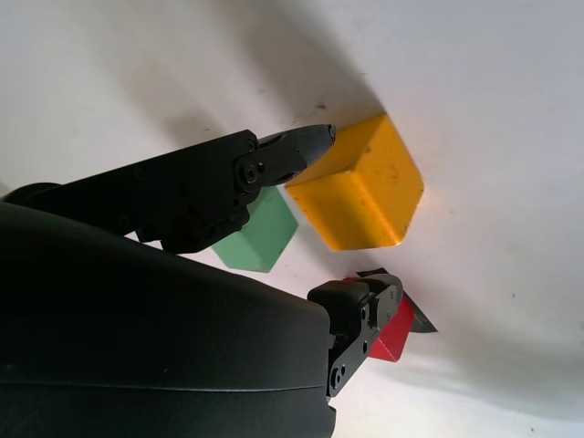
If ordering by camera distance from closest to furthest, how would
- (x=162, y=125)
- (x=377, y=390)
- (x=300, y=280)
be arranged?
(x=162, y=125) < (x=300, y=280) < (x=377, y=390)

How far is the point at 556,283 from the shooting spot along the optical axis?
0.21 m

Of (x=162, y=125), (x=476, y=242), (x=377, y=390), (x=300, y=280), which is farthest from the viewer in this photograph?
(x=377, y=390)

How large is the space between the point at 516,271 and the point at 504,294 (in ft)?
0.09

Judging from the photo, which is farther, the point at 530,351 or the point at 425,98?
the point at 530,351

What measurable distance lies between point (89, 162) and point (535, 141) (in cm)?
40.1

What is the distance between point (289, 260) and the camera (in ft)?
1.09

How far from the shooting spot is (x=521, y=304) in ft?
0.77

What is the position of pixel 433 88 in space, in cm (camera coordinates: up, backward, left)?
(6.0, -16.3, -6.1)

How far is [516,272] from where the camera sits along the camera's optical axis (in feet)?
0.71

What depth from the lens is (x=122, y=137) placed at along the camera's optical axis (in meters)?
0.32

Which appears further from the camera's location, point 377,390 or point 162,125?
point 377,390

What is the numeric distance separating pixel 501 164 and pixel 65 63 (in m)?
0.32

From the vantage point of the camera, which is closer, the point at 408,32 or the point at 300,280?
the point at 408,32

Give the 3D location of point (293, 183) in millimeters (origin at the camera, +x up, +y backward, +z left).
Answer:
(18, -180, 3)

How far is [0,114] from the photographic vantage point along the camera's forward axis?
40.1 cm

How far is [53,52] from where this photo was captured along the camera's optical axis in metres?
0.28

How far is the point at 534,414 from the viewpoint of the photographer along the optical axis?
33.1 centimetres

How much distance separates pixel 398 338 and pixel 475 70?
0.20 metres

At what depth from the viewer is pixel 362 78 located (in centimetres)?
17.5

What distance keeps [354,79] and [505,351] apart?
24.4 cm

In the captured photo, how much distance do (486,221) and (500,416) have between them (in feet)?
0.91

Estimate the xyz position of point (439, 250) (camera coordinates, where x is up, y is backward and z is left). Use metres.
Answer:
(-0.020, -0.235, -0.092)
